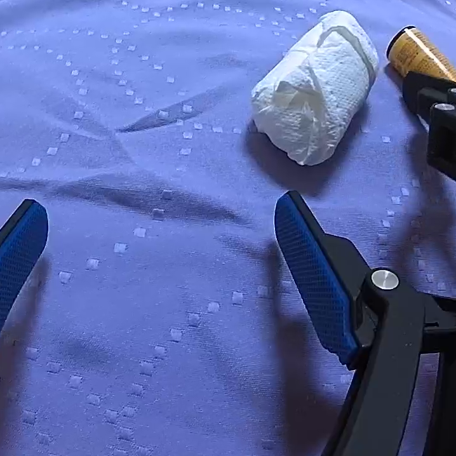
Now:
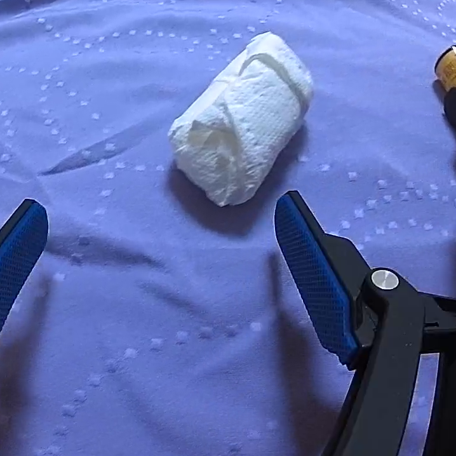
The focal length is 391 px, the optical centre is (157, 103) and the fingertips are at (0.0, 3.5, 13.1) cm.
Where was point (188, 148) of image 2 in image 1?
[272, 108]
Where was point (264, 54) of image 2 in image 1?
[342, 27]
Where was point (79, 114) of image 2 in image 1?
[153, 77]
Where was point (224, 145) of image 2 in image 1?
[308, 106]
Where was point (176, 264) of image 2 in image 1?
[257, 220]
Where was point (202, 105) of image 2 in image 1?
[285, 69]
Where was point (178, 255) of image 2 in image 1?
[259, 212]
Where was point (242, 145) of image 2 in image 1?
[326, 105]
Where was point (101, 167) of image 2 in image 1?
[179, 127]
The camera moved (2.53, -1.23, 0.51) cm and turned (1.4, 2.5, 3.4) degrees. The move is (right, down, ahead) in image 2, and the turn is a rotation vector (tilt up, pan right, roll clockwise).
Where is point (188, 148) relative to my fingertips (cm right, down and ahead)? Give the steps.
Match in image 1: (272, 108)
Lens distortion: small
Without the rotation = (272, 108) rotated by (-1.4, -2.5, -3.4) degrees = (254, 111)
Shift in x = 254 − 188 = 66 px
Pixels from centre = 254 − 157 = 97 px
Depth = (focal length × move right − pixels from centre × move ahead) / shift = (391 × 2.53 − 97 × 0.51) / 66 = (989.23 − 49.47) / 66 = 939.76 / 66 = 14.2 cm
Right of the camera = (x − centre x) × depth / focal length = (188 − 157) × 14.2 / 391 = 1.1 cm
Down from the camera = (y − centre y) × depth / focal length = (148 − 103) × 14.2 / 391 = 1.6 cm
From the fingertips = (right, down, depth) − fingertips = (1.1, 1.6, 14.2) − (0.0, 3.5, 13.1) = (1.1, -1.9, 1.1) cm
Would closing now pinch that exact spot? no
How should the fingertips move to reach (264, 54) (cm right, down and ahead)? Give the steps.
Match in image 1: (342, 27)
Lens distortion: too large to triangulate
Depth ≈ 13.6 cm
Right of the camera ≈ 3.9 cm
Down from the camera ≈ -1.8 cm
From the fingertips = (right, down, depth) − fingertips = (3.9, -1.8, 13.6) − (0.0, 3.5, 13.1) = (3.9, -5.3, 0.5) cm
Would closing now pinch that exact spot? no
